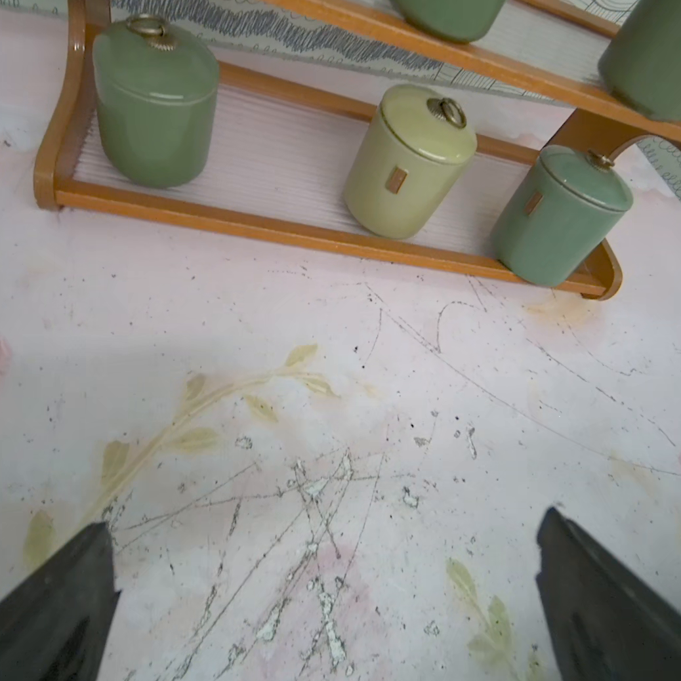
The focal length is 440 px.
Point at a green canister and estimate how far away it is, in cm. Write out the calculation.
Location: (156, 71)
Edges: (97, 105), (216, 96)
Apparent span = √((216 - 97)² + (105 - 96)²) = 119 px
True span ≈ 7.2 cm
Depth = focal length × true span / apparent span = 440 × 7.2 / 119 = 26.6 cm
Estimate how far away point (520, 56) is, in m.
0.30
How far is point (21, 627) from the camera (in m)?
0.07
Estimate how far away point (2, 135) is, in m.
0.32
